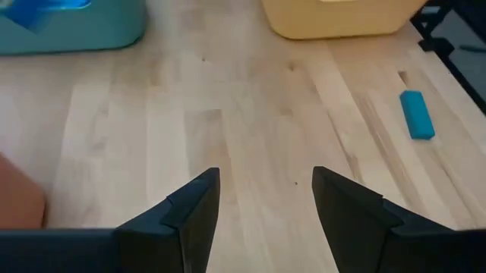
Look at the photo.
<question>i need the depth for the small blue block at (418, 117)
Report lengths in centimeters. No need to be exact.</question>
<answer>About 32 centimeters</answer>
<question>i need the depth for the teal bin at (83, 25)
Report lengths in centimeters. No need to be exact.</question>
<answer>About 31 centimeters</answer>
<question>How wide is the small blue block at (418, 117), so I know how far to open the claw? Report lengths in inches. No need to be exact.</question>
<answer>About 1 inch</answer>
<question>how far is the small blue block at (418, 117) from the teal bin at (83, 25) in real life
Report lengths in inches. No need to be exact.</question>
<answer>About 18 inches</answer>
